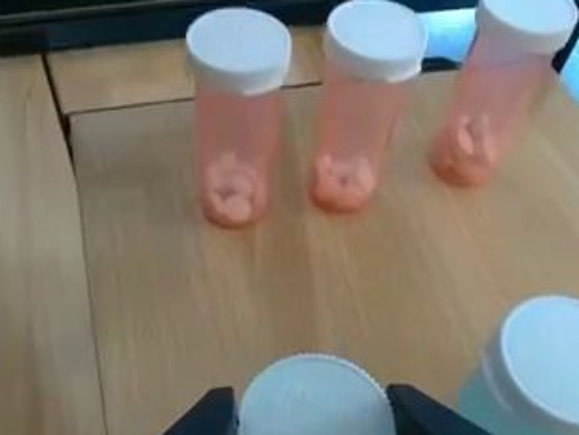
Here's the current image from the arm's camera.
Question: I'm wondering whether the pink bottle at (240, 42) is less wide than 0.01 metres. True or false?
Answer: False.

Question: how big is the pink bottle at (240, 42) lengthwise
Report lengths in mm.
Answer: Around 64 millimetres, longest side.

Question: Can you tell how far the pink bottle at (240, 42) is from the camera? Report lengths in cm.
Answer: 15.3 centimetres.

